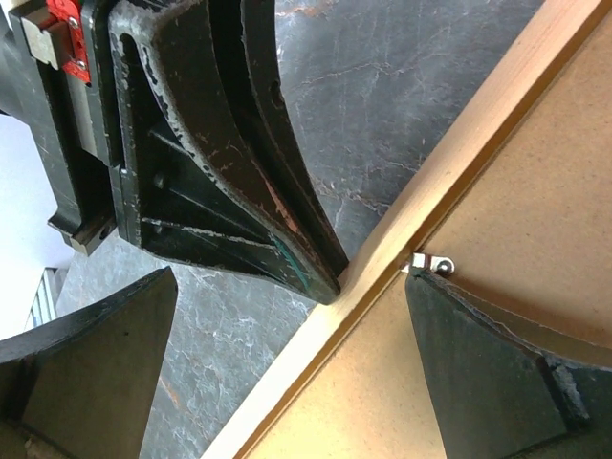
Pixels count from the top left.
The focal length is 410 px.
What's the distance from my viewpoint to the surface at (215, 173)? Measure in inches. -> around 4.5 in
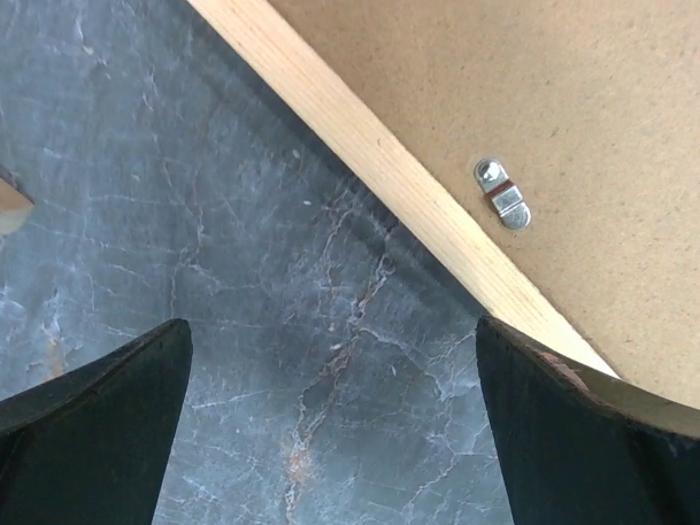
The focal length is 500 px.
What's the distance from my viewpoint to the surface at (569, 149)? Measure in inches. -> around 5.6 in
